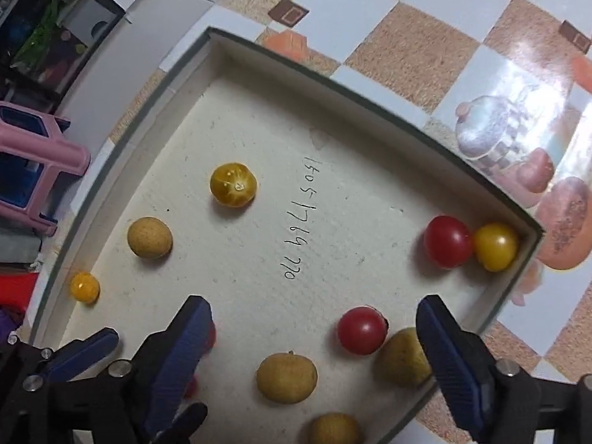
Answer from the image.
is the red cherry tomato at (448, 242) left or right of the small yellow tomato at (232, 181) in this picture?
right

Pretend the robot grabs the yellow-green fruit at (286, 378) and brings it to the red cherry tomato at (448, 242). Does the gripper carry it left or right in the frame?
right

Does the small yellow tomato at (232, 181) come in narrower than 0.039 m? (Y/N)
Y

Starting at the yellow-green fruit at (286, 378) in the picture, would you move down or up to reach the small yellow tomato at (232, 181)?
up

